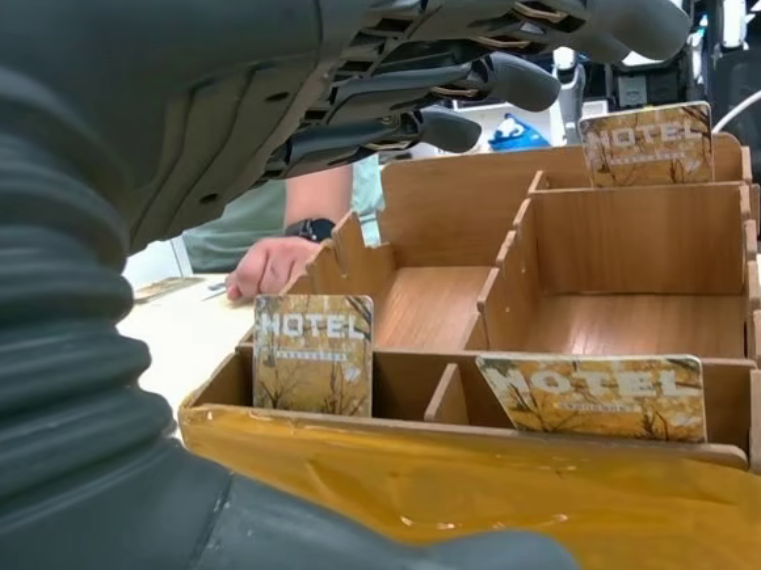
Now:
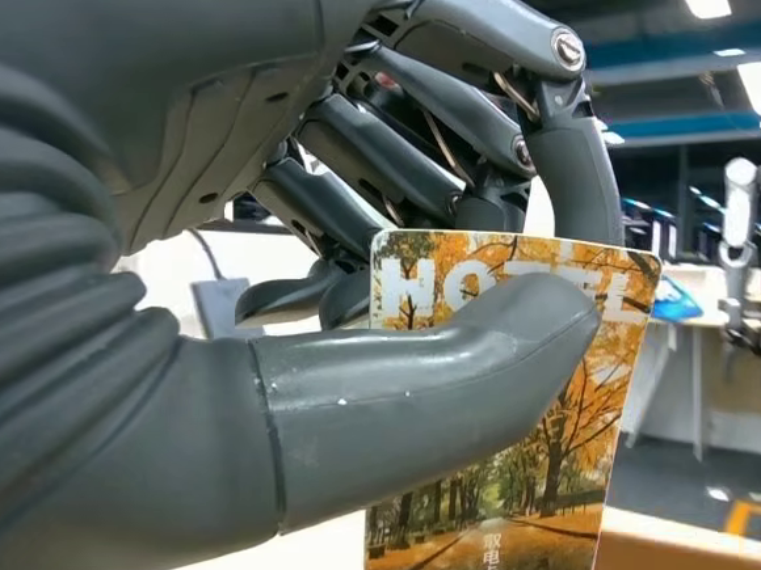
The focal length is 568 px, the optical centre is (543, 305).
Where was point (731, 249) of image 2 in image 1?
[563, 73]
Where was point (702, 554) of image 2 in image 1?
[440, 167]
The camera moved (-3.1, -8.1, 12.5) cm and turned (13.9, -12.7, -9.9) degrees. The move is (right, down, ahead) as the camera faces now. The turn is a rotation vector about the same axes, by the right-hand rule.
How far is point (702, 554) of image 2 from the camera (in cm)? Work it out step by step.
In image 1: (440, 167)
Lens distortion: small
Corrected for the turn = (440, 167) rotated by (-13.9, 12.7, 9.9) degrees = (581, 304)
Shift in y = 304 - 554 = -250 px
Pixels from centre = 304 - 305 = -1 px
Depth = (focal length * move down - pixels from centre * move ahead) / shift = (568 * (-8.1) - (-1) * 12.5) / (-250) = (-4600.8 - (-12.5)) / (-250) = -4588.3 / (-250) = 18.4 cm
